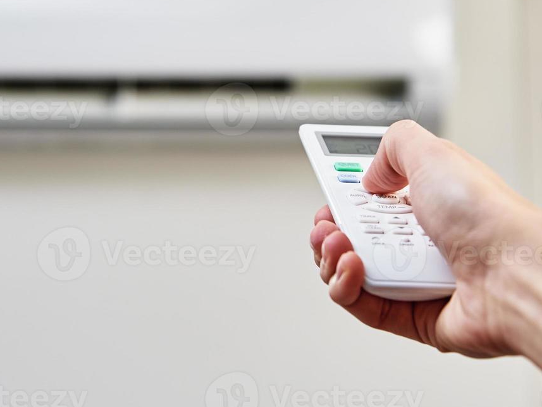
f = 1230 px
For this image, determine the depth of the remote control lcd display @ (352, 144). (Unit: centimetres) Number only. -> 88.7
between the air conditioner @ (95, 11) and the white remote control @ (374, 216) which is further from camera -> air conditioner
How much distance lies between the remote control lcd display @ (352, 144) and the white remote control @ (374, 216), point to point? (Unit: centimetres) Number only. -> 9.3
